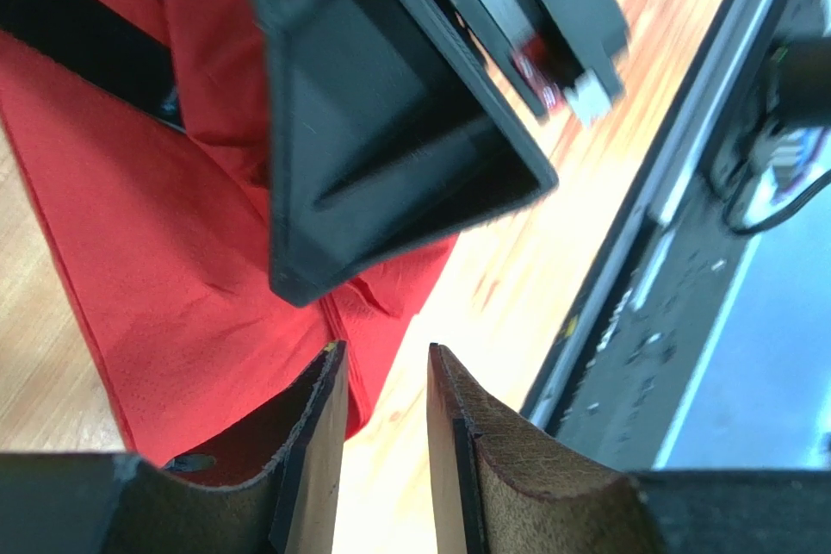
If I draw an arrow from the knife blade @ (35,6) to the gripper, does it point right or left? Answer in JSON.
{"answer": "right"}
If something struck the red paper napkin @ (146,193) on its left as seen in the photo, would the red paper napkin @ (146,193) move toward the middle or the edge of the frame? Answer in JSON.
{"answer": "the middle"}
